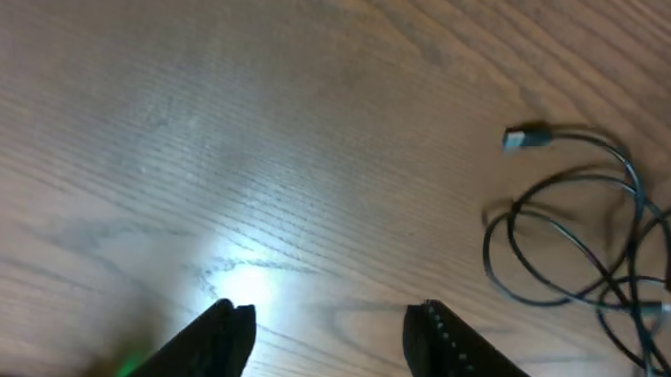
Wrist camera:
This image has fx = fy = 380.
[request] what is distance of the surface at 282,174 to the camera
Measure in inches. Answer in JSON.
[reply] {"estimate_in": 10.8}
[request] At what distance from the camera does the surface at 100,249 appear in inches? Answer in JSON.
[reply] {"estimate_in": 11.1}
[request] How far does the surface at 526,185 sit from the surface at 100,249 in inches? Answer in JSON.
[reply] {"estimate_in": 13.1}
